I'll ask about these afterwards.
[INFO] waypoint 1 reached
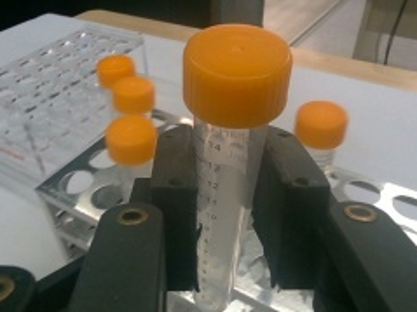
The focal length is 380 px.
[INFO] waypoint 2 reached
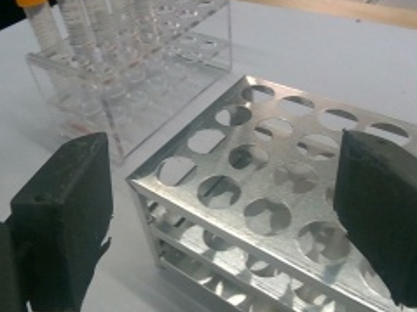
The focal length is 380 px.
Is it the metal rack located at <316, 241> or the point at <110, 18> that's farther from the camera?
the point at <110, 18>

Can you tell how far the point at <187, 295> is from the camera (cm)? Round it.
about 20 cm

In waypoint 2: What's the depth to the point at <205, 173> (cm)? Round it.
about 17 cm

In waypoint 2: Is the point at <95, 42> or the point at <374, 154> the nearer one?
the point at <374, 154>

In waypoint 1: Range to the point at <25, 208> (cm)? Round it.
about 29 cm

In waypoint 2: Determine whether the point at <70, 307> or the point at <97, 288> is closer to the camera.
the point at <70, 307>

